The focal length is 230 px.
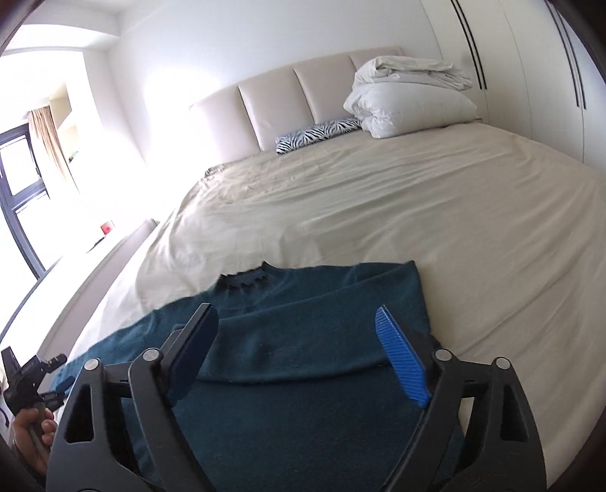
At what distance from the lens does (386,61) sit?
2.671ft

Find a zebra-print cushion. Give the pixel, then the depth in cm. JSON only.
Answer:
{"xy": [318, 134], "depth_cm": 141.0}

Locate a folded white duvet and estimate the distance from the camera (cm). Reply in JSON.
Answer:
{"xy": [409, 102], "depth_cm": 85.4}

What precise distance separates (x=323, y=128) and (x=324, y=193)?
98.9 cm

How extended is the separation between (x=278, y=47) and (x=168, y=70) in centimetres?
97.0

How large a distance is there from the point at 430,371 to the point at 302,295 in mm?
289

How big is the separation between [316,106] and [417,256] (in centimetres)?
159.2

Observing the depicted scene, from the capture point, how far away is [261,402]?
0.214 metres

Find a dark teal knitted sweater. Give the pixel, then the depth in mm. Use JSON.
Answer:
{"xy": [303, 340], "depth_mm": 274}

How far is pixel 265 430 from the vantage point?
0.598ft

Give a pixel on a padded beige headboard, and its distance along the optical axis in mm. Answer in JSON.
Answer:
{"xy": [295, 98], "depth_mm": 1522}

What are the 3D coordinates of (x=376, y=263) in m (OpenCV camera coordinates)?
(0.124, 0.034, 0.350)

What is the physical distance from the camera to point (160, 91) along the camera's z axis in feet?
4.861

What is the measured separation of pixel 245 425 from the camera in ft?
0.629

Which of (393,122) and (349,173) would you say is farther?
(393,122)

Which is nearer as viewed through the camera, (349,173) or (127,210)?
(349,173)

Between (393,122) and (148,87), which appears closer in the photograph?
(393,122)

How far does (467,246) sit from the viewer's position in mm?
299

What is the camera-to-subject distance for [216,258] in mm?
528

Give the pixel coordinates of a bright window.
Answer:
(22, 170)

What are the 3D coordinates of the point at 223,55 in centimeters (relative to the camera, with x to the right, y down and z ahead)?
(-59.0, -150.5, 136.9)

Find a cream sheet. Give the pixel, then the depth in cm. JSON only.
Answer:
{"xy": [416, 212], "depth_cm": 42.3}

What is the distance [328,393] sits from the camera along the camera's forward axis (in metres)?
0.204
